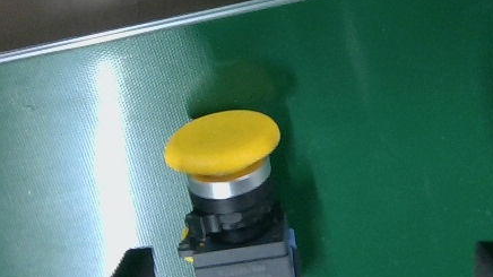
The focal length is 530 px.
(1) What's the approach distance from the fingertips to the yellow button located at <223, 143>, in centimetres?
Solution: Close to 1.5 centimetres.
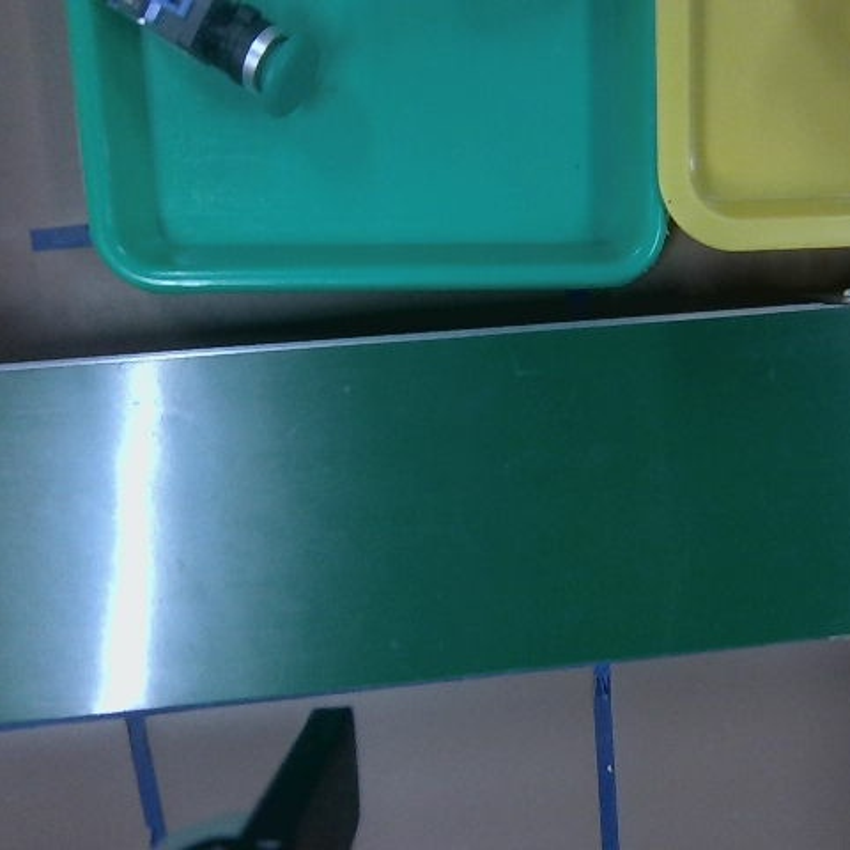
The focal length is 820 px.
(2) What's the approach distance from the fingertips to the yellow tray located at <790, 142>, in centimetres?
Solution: Close to 25.5 centimetres.
